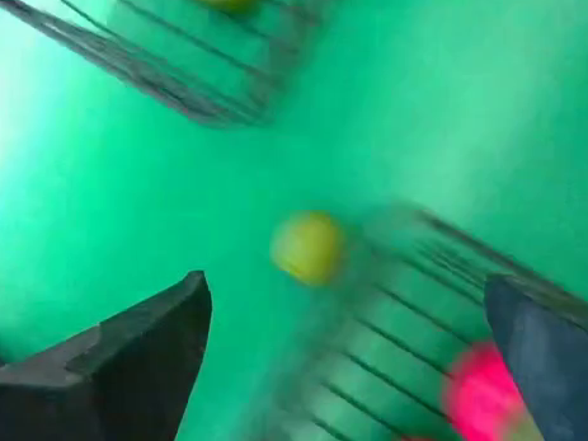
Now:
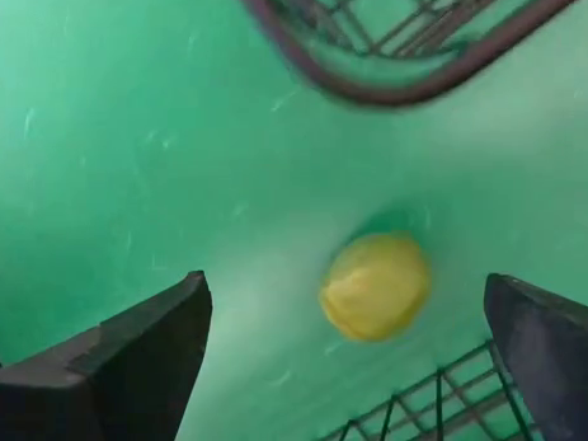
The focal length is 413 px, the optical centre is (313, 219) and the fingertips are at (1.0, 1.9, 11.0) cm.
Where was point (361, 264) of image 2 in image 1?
[299, 238]
